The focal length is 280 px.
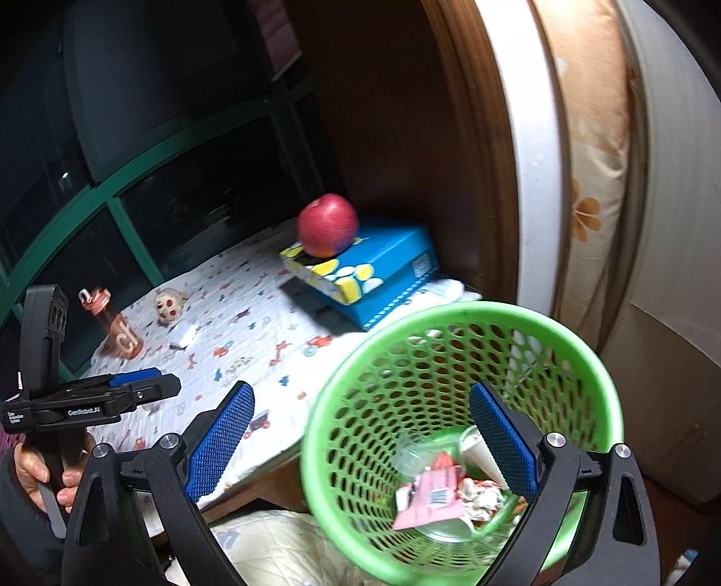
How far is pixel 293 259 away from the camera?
0.434m

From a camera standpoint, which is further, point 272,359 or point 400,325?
point 272,359

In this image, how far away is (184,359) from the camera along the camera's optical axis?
0.468m

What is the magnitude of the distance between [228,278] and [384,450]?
61.9 centimetres

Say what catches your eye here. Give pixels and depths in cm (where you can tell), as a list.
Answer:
- clear cup (410, 450)
- pink wrapper (428, 496): 25.3 cm
- white paper cup (482, 455): 27.6 cm
- flowered pillow (586, 149)
- orange bottle (112, 328)
- green mesh basket (459, 322)

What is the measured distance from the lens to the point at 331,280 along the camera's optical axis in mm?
332

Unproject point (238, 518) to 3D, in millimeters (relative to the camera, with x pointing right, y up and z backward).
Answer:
(-189, -329, -307)

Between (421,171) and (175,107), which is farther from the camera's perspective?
(175,107)

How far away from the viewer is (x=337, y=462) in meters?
0.221

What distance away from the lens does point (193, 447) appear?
6.6 cm

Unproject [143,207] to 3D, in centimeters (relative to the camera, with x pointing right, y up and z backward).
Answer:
(-67.3, 30.9, -62.8)

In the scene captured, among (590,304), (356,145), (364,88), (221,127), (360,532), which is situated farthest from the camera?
(221,127)

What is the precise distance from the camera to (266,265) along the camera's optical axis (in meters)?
0.679

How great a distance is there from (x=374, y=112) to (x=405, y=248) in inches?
7.89

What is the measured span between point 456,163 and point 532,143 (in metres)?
0.197

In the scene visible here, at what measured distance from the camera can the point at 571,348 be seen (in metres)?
0.196

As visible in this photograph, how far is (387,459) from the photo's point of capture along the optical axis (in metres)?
0.329

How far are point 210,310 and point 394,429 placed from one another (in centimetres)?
50.1
